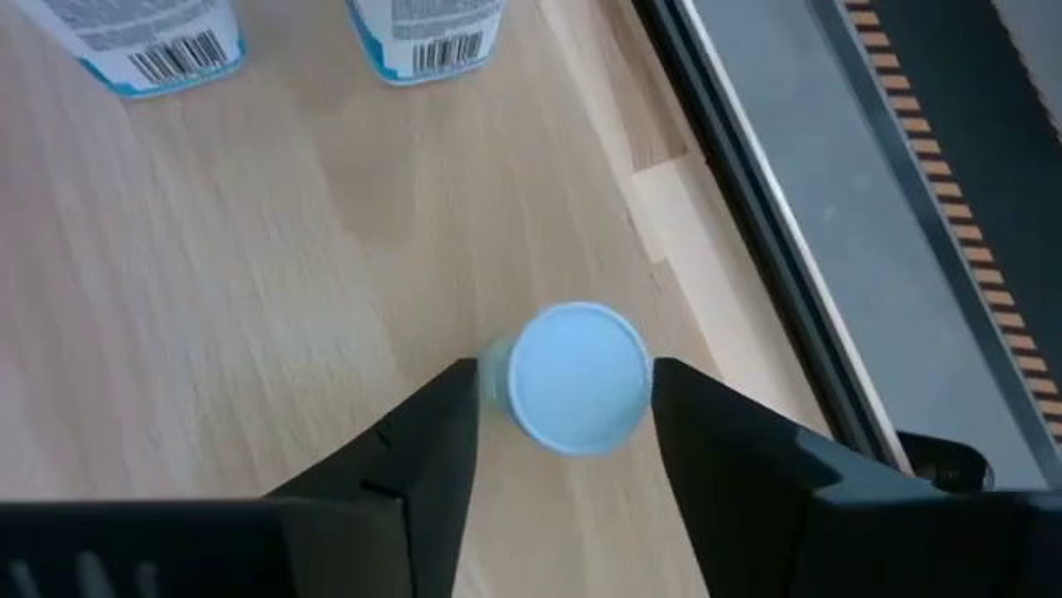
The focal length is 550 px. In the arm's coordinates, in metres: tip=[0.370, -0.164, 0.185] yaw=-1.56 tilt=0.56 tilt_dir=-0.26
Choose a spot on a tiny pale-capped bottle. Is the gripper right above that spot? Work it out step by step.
Tiny pale-capped bottle: at (578, 374)
Where the gripper would land: (581, 389)
Gap right in the picture ≈ -0.003 m
Gap up in the picture ≈ 0.002 m
Picture right, in the arm's axes = (cos(yaw), sin(yaw)) = (cos(-1.56), sin(-1.56)) = (0.011, -1.000)
Picture up, in the arm's axes = (-sin(yaw), cos(yaw)) = (1.000, 0.011)
Move = gap right × picture right + gap up × picture up = -0.003 × (0.011, -1.000) + 0.002 × (1.000, 0.011) = (0.002, 0.003) m
Target = tip + move = (0.370, -0.164) + (0.002, 0.003) = (0.372, -0.161) m
Length of the move = √(0.002² + 0.003²) = 0.004 m
Lined up (within 0.02 m)? 0.004 < 0.02, so yes
